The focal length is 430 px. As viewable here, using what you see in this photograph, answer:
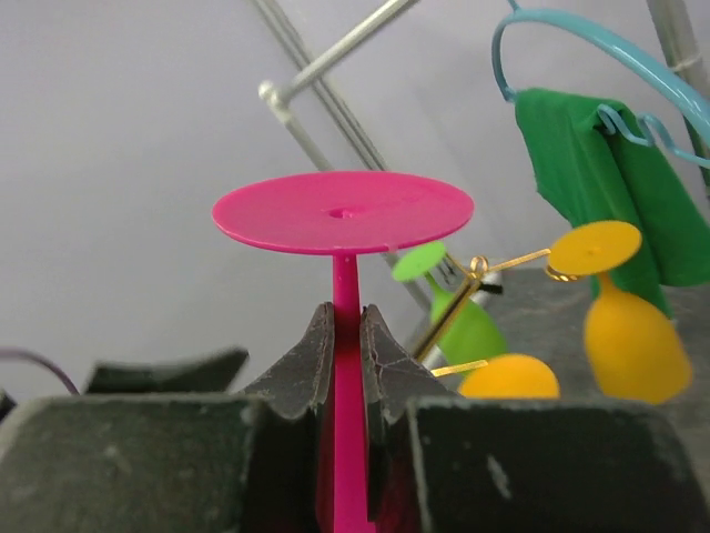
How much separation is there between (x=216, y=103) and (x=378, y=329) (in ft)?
2.701

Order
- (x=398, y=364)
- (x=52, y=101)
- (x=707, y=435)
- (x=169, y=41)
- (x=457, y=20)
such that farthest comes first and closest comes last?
1. (x=169, y=41)
2. (x=52, y=101)
3. (x=457, y=20)
4. (x=707, y=435)
5. (x=398, y=364)

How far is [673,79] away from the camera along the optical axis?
236mm

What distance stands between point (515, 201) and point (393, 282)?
0.348m

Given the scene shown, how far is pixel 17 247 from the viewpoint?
652 mm

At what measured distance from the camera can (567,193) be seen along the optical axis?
457 millimetres

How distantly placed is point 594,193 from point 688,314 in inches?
13.23

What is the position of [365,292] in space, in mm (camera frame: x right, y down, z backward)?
(25, 57, -997)

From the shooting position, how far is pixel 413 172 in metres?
0.955

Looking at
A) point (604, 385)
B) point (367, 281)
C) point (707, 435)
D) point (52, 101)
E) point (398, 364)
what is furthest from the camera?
point (367, 281)

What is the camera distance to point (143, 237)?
0.749 metres

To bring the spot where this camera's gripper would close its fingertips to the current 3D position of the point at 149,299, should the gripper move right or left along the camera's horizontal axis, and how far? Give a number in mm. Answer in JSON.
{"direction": "left", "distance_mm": 357}

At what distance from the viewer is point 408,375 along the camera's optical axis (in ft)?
0.283

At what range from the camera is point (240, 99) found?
2.782 ft

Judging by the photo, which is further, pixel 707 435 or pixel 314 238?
pixel 707 435

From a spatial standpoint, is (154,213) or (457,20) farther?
(154,213)

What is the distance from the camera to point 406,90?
31.49 inches

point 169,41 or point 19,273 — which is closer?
point 19,273

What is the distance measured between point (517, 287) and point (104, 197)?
0.773 m

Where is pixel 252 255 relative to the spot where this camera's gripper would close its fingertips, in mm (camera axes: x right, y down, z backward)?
(-200, -40, -707)

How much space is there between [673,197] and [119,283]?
0.764 metres

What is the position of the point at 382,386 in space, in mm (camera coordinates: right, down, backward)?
(5, 22, -81)

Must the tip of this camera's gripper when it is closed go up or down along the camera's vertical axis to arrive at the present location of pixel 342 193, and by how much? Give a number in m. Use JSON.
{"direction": "up", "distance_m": 0.040}

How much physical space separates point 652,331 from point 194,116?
77.9 cm

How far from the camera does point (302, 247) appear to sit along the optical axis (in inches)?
3.93

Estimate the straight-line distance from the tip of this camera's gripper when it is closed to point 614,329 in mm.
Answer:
344

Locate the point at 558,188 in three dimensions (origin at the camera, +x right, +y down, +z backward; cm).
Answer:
(22.2, -8.7, -46.8)
